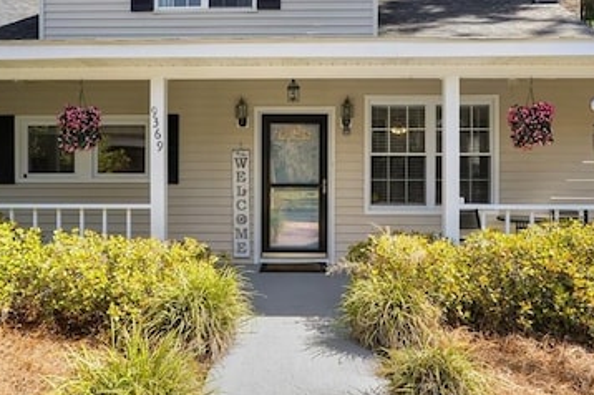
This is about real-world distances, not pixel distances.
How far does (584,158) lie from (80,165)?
22.5 ft

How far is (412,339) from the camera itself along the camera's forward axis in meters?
4.61

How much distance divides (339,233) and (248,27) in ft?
9.81

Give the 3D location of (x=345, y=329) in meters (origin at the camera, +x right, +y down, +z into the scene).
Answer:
(0.42, 1.12, 5.22)

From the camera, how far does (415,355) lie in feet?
12.4

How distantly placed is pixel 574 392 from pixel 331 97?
516 centimetres

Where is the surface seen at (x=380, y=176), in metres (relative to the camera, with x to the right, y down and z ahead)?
(1.14, -0.29, 8.31)

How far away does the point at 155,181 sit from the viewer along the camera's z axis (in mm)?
6509

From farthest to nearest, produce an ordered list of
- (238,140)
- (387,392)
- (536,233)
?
(238,140)
(536,233)
(387,392)

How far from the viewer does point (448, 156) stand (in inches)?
250

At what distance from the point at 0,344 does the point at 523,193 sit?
21.4 feet

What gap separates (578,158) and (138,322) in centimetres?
632

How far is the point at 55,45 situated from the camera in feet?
19.6

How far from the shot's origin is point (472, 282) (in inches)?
203

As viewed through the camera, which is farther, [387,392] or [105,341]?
[105,341]

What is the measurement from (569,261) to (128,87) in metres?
5.99

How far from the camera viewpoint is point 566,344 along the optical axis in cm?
486

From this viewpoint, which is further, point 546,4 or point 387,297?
point 546,4

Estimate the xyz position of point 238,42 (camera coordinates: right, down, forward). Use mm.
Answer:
(-568, -1495, 5821)

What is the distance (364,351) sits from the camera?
483 centimetres

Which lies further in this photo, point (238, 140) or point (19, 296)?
point (238, 140)

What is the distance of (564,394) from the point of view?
3929 millimetres

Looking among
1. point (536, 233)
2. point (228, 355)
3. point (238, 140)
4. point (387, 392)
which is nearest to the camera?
point (387, 392)
